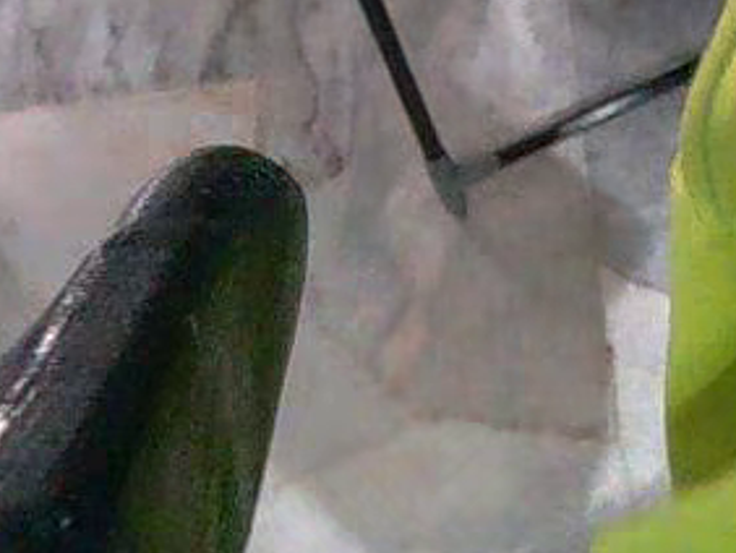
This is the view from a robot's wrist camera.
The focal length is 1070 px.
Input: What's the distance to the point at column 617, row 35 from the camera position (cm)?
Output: Approximately 92.9 cm
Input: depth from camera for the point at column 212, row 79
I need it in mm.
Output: Approximately 1002 mm
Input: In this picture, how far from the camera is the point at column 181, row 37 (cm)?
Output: Approximately 103.1 cm
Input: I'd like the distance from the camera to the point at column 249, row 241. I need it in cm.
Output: Approximately 8.4 cm
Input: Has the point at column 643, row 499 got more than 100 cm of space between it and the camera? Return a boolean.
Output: False
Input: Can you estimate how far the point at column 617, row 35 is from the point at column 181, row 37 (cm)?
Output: Approximately 41.3 cm
